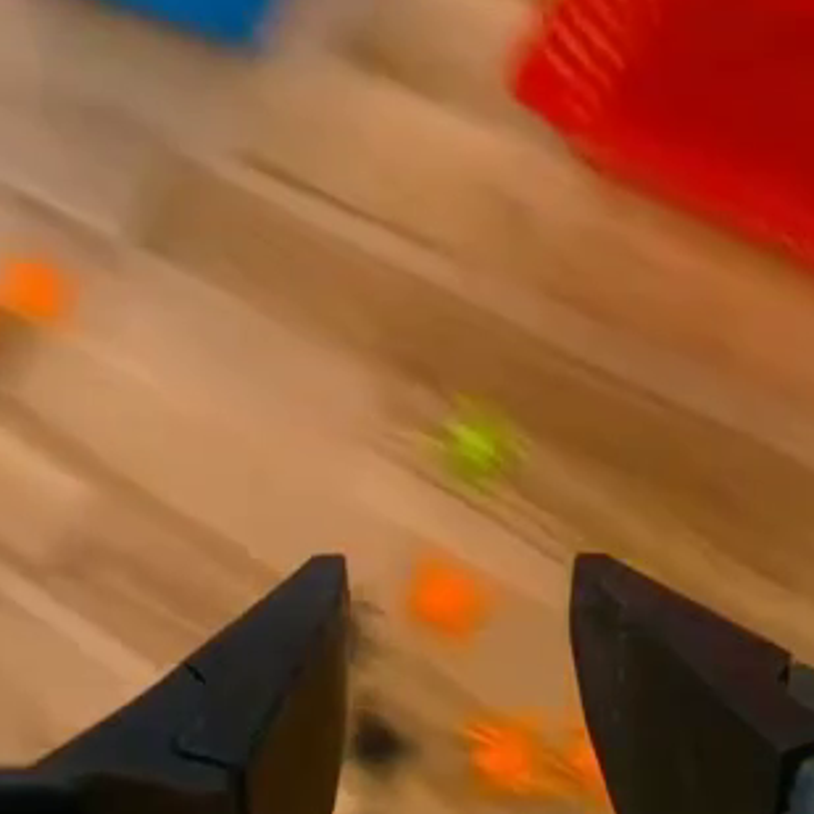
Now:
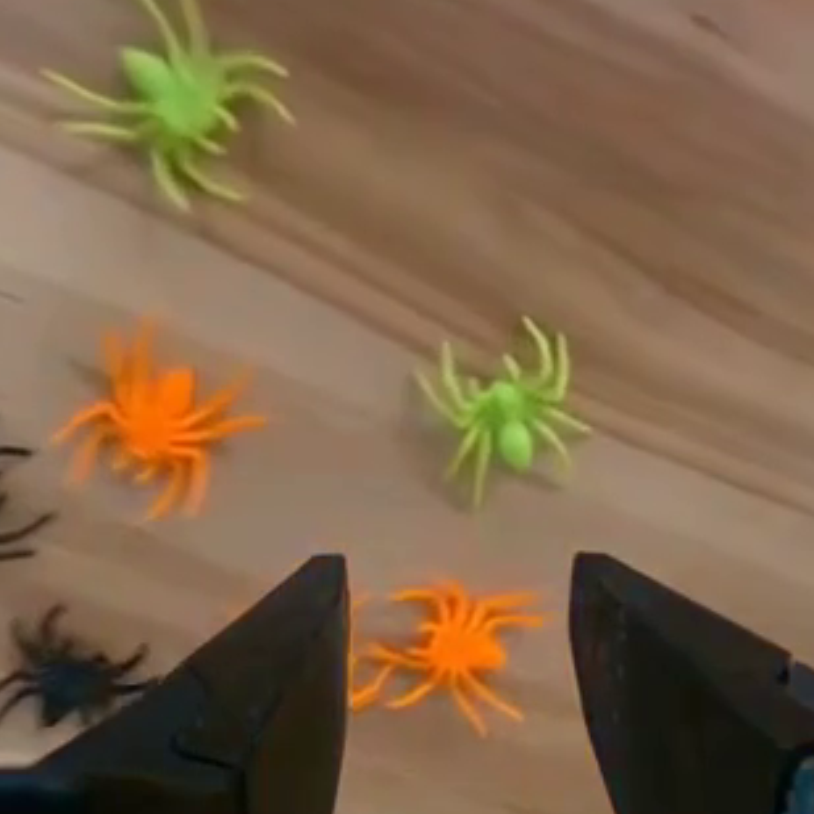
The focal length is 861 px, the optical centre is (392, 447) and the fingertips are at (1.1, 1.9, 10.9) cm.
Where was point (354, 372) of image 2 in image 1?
[550, 588]
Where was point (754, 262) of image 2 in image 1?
[793, 548]
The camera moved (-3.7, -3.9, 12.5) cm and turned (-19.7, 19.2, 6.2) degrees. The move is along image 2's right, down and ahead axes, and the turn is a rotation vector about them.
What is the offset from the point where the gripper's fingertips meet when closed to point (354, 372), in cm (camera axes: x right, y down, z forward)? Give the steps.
In image 1: (550, 588)
Lens distortion: small
With the camera's turn undone = (550, 588) rotated by (19.7, -19.2, -6.2) degrees = (254, 285)
Shift in x = 254 − 354 = -100 px
Pixels from centre = 254 − 392 = -138 px
Depth = (focal length × move right − pixels from centre × move ahead) / shift = (861 × (-3.7) − (-138) × 12.5) / (-100) = (-3185.7 − (-1725)) / (-100) = -1460.7 / (-100) = 14.6 cm
Right of the camera = (x − centre x) × depth / focal length = (354 − 392) × 14.6 / 861 = -0.6 cm
Down from the camera = (y − centre y) × depth / focal length = (372 − 447) × 14.6 / 861 = -1.3 cm
From the fingertips = (right, down, depth) − fingertips = (-0.6, -1.3, 14.6) − (1.1, 1.9, 10.9) = (-1.7, -3.2, 3.7) cm
Between the fingers? no
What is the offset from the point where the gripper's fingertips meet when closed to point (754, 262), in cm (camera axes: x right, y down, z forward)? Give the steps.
In image 1: (793, 548)
Lens distortion: small
With the camera's turn undone = (793, 548) rotated by (19.7, -19.2, -6.2) degrees = (475, 224)
Shift in x = 475 − 754 = -279 px
Pixels from centre = 475 − 392 = 83 px
Depth = (focal length × move right − pixels from centre × move ahead) / shift = (861 × (-3.7) − 83 × 12.5) / (-279) = (-3185.7 − 1037.5) / (-279) = -4223.2 / (-279) = 15.1 cm
Right of the camera = (x − centre x) × depth / focal length = (754 − 392) × 15.1 / 861 = 6.3 cm
Down from the camera = (y − centre y) × depth / focal length = (262 − 447) × 15.1 / 861 = -3.2 cm
From the fingertips = (right, down, depth) − fingertips = (6.3, -3.2, 15.1) − (1.1, 1.9, 10.9) = (5.2, -5.1, 4.2) cm
Between the fingers? no
